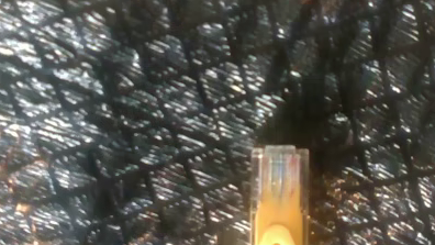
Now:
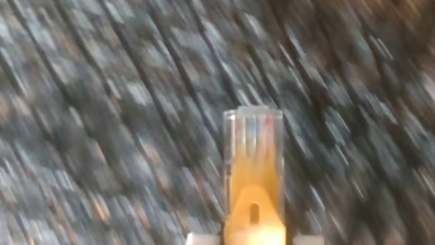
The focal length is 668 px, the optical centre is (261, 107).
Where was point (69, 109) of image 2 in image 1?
[162, 239]
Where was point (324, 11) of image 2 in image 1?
out of view
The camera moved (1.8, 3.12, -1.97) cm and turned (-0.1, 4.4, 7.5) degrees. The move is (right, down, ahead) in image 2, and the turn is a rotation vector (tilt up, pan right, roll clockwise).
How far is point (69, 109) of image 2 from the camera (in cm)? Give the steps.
Same point in image 1: (162, 239)
Lens distortion: small
Without the rotation = (162, 239) rotated by (0.1, -4.4, -7.5) degrees = (127, 255)
Disparity in y = 255 - 109 = 146 px
Pixels from centre = 255 - 107 = 148 px
Depth = (focal length * move down - pixels from centre * move ahead) / disparity = (668 * 3.12 - 148 * (-1.97)) / 146 = (2084.16 - (-291.56)) / 146 = 2375.72 / 146 = 16.3 cm
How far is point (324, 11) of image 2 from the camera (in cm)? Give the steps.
Same point in image 1: out of view, so can't triangulate
Depth by eye ~ 16.0 cm
